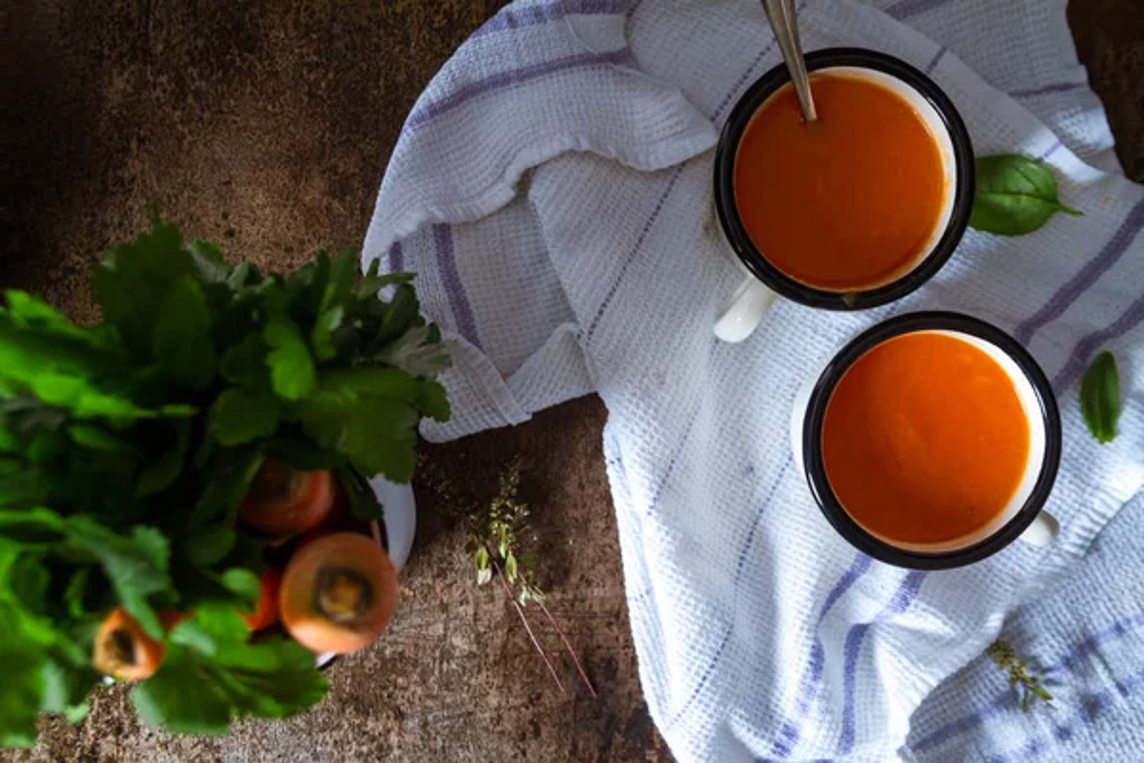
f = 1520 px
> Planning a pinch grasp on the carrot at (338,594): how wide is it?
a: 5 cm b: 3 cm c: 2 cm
b
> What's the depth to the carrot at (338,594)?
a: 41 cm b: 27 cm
a
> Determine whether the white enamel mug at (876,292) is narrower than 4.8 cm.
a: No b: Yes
a
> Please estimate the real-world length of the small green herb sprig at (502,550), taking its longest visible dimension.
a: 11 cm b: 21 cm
a
